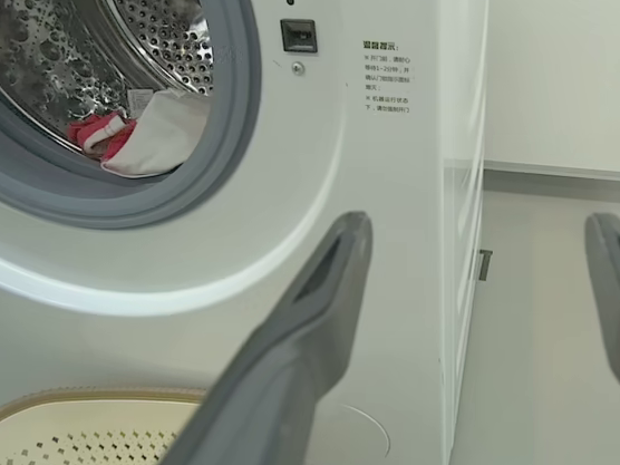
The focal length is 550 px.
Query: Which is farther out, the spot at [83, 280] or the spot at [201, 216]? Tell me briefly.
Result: That would be the spot at [83, 280].
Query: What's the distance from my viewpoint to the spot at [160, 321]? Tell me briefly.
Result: The spot at [160, 321] sits about 51.0 centimetres away.
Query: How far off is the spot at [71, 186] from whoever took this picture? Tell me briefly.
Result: The camera is 50.8 centimetres from the spot at [71, 186].
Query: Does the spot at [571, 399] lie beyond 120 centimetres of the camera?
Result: no
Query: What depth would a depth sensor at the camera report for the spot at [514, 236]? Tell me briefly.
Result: That's 92.1 centimetres.
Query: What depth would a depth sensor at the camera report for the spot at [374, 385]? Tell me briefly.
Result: I'd estimate 48.6 centimetres.
